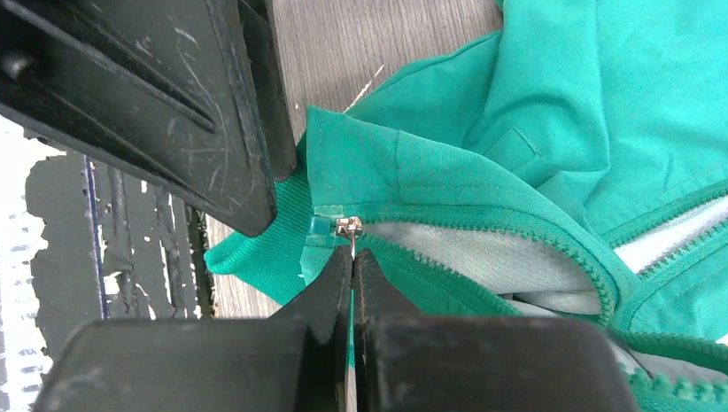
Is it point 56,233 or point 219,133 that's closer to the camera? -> Point 219,133.
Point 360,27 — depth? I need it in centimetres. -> 25 centimetres.
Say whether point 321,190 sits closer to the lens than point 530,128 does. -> Yes.
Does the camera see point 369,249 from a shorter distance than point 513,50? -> Yes.
